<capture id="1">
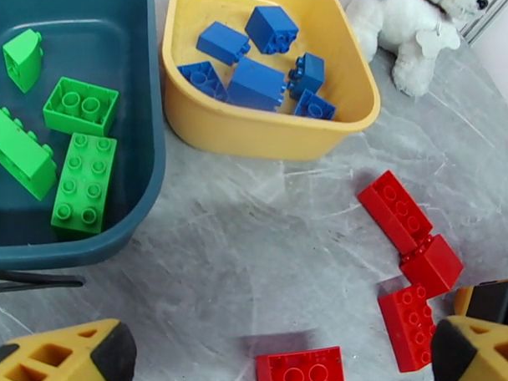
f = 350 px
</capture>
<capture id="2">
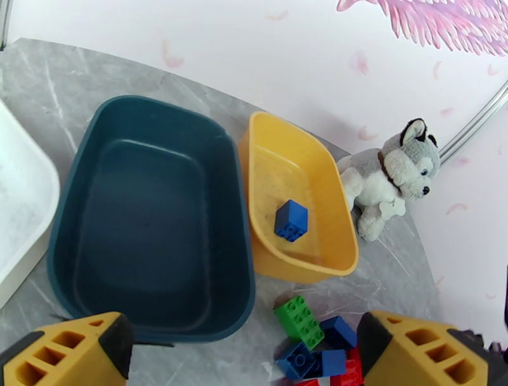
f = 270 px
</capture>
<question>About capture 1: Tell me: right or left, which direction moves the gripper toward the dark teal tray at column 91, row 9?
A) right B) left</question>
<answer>B) left</answer>
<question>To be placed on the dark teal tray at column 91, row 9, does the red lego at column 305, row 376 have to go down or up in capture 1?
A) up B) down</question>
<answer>A) up</answer>
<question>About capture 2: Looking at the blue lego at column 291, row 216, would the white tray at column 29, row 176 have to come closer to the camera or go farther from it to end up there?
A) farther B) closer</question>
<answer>A) farther</answer>
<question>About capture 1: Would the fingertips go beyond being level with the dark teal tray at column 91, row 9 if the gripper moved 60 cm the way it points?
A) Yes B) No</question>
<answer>A) Yes</answer>
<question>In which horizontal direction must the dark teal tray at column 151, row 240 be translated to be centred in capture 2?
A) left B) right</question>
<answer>B) right</answer>
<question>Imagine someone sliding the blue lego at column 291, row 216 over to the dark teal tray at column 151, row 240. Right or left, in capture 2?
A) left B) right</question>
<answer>A) left</answer>
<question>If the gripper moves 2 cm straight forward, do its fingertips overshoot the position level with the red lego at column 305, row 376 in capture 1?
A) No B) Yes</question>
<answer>A) No</answer>
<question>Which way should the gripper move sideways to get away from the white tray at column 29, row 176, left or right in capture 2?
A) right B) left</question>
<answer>A) right</answer>
